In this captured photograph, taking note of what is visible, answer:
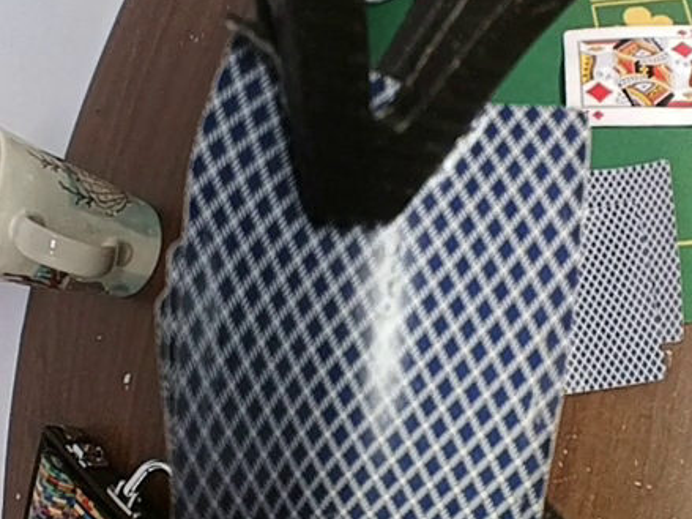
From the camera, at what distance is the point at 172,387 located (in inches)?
2.56

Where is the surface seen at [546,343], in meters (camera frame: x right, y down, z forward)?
(0.027, 0.012, 0.069)

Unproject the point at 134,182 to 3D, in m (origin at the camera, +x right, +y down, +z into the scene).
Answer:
(-0.169, -0.060, 0.398)

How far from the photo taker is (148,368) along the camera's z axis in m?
0.348

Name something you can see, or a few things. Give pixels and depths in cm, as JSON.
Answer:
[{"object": "deck", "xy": [366, 406], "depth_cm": 6.9}]

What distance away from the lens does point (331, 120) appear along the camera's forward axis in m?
0.064

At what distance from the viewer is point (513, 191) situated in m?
0.071

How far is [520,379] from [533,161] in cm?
3.0

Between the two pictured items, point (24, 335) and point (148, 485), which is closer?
point (148, 485)

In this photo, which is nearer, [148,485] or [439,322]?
[439,322]

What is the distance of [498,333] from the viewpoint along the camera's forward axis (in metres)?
0.069

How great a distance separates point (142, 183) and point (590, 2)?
0.338 m

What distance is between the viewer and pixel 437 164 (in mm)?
72

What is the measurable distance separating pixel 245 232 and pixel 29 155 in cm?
27.2

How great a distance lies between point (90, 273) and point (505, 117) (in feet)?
0.807

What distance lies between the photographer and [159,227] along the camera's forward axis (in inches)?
14.55

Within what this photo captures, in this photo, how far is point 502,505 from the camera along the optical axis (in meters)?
0.068

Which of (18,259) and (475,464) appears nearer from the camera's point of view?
(475,464)
